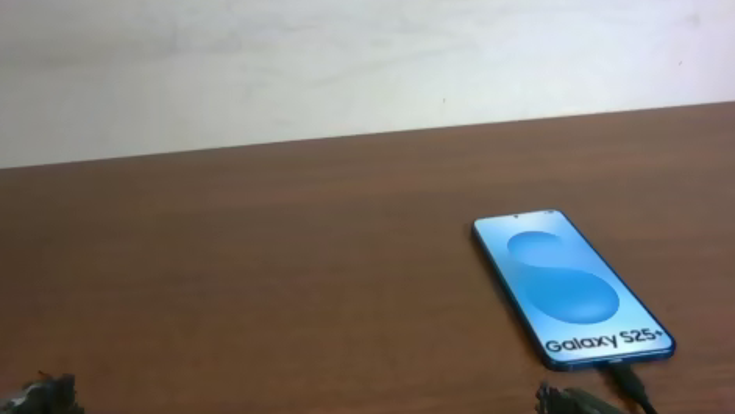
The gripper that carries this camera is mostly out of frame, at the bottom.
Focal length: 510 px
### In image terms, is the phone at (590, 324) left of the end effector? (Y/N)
N

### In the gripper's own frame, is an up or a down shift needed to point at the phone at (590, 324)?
down

